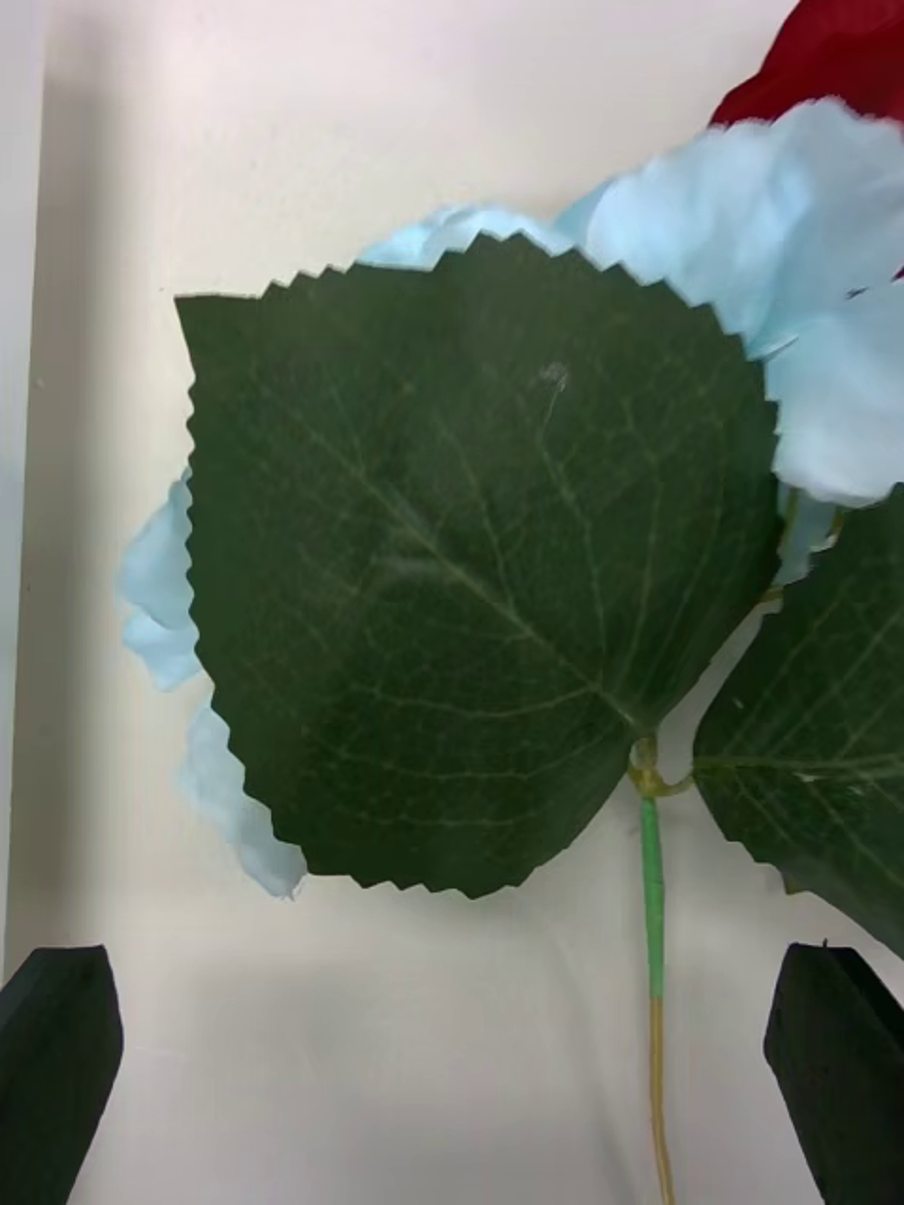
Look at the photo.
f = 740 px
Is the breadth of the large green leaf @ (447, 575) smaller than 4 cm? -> No.
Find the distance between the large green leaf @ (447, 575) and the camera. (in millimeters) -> 96 mm.
